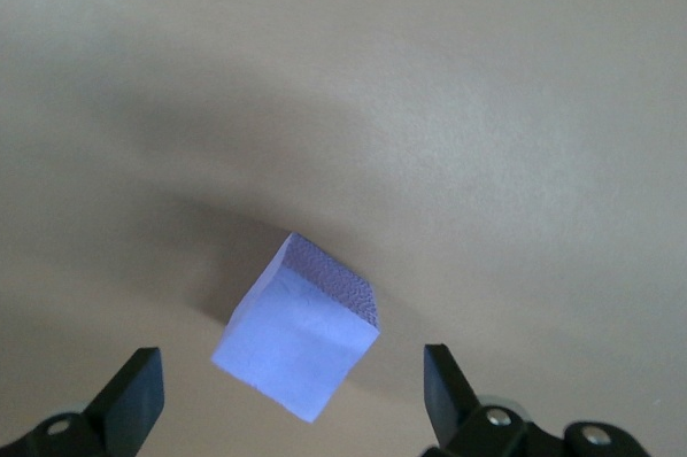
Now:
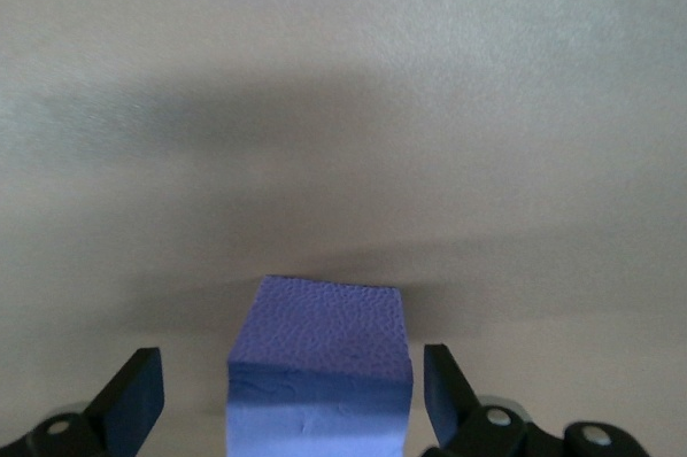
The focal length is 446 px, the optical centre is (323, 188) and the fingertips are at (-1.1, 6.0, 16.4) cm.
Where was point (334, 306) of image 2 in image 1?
[334, 275]
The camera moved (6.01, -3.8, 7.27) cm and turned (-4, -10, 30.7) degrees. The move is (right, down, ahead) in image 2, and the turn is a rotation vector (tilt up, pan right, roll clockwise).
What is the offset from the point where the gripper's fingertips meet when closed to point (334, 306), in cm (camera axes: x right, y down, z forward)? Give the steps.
In image 1: (334, 275)
Lens distortion: small
Without the rotation = (334, 275) rotated by (4, 10, -30.7) degrees = (445, 208)
Disparity in x = 445 − 334 = 111 px
Pixels from centre = 445 − 323 = 122 px
Depth = (focal length × move right − pixels from centre × move ahead) ÷ disparity = (446 × 6.01 − 122 × 7.27) ÷ 111 = (2680.46 − 886.94) ÷ 111 = 1793.52 ÷ 111 = 16.2 cm
Right of the camera = (x − centre x) × depth ÷ focal length = (334 − 323) × 16.2 ÷ 446 = 0.4 cm
Down from the camera = (y − centre y) × depth ÷ focal length = (306 − 188) × 16.2 ÷ 446 = 4.3 cm
Offset = (right, down, depth) − fingertips = (0.4, 4.3, 16.2) − (-1.1, 6.0, 16.4) = (1.5, -1.7, -0.2) cm
Is that point where the fingertips would close? maybe
